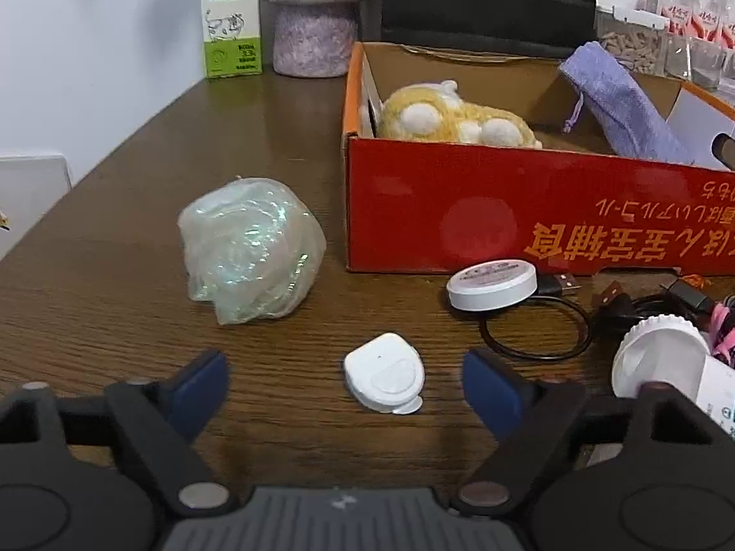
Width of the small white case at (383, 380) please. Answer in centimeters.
2.8 cm

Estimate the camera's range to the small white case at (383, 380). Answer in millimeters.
165 mm

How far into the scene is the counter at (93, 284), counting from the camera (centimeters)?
22.9 cm

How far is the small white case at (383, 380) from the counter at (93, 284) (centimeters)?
16.2 cm

